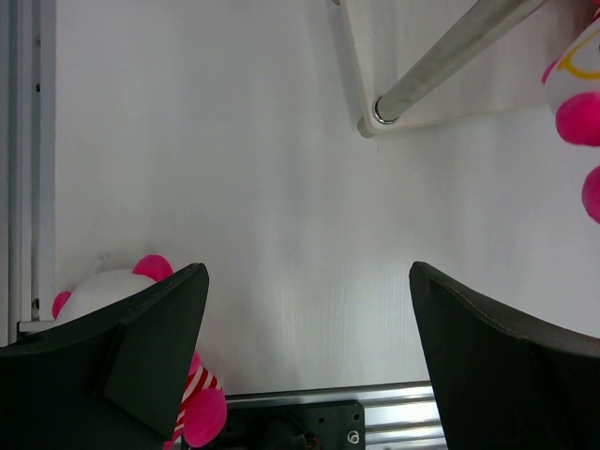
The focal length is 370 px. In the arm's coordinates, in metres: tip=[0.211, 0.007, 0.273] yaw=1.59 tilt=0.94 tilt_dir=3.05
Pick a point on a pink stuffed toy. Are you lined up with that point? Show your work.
Pink stuffed toy: at (202, 412)
Where the gripper would land, going straight down: (273, 257)
Error right in the picture ≈ -0.067 m
Error up in the picture ≈ -0.142 m
Picture right, in the arm's axes = (cos(yaw), sin(yaw)) = (cos(1.59), sin(1.59)) = (-0.019, 1.000)
Picture up, in the arm's axes = (-sin(yaw), cos(yaw)) = (-1.000, -0.019)
Move = error right * picture right + error up * picture up = -0.067 * (-0.019, 1.000) + (-0.142) * (-1.000, -0.019) = (0.143, -0.064) m
New position = tip + move = (0.211, 0.007) + (0.143, -0.064) = (0.354, -0.057) m
Length of the move = sqrt(0.143^2 + (-0.064)^2) = 0.157 m
Lined up (within 0.02 m)? 0.157 >= 0.02, so no
